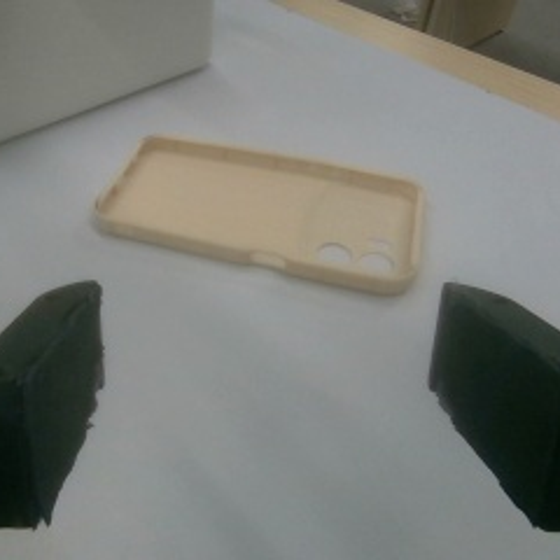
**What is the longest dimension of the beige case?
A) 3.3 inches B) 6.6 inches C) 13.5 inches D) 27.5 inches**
B) 6.6 inches

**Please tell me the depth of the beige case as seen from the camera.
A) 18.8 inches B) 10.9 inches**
B) 10.9 inches

